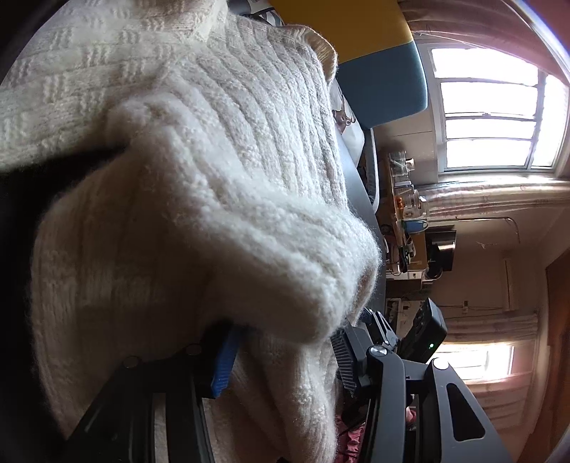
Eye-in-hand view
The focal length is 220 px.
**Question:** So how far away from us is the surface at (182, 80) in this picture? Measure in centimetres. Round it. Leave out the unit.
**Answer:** 7

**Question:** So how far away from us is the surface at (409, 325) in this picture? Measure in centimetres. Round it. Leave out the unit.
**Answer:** 251

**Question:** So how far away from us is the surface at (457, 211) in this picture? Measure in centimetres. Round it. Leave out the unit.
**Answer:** 140

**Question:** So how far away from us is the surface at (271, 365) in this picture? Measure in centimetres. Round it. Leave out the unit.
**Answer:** 10

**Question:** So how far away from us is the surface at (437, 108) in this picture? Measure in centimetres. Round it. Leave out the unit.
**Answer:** 92

